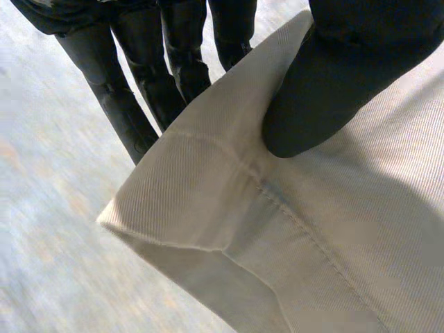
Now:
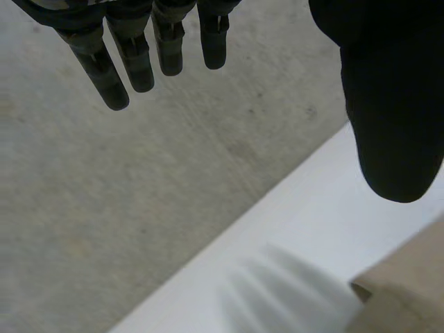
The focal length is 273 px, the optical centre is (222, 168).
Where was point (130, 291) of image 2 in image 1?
out of view
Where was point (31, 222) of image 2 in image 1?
[131, 311]
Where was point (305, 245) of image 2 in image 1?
out of view
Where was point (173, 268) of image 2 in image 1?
out of view
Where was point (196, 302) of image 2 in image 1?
out of view
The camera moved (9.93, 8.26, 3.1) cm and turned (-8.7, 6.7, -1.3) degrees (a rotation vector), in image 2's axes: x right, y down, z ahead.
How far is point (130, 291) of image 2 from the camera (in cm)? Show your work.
Same point in image 1: out of view, so can't triangulate
Estimated depth ≈ 48.3 cm
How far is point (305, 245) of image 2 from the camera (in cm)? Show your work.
Same point in image 1: out of view, so can't triangulate
Estimated depth ≈ 30.7 cm
